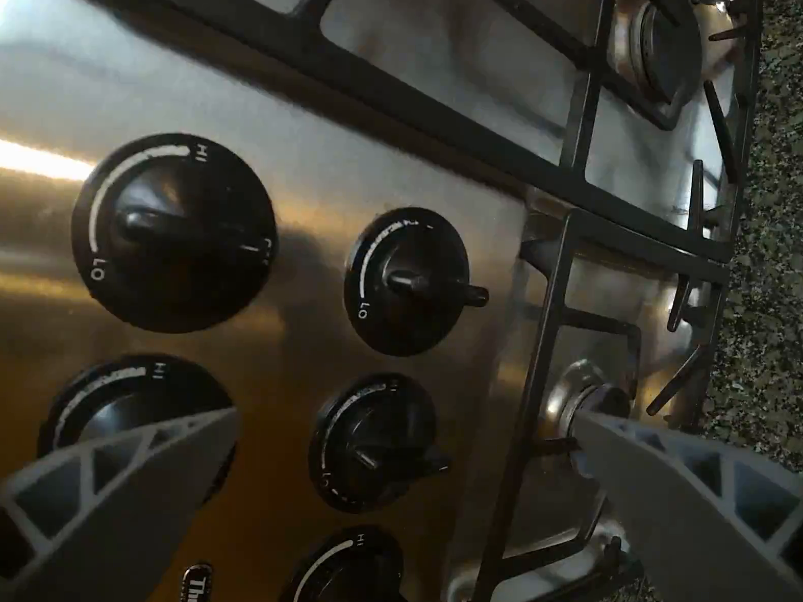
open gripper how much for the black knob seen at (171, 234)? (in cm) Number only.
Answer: 6.7
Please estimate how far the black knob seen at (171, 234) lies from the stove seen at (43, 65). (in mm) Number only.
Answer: 68
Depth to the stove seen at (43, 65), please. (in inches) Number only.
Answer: 5.4
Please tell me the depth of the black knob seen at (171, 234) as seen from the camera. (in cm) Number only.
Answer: 14.2
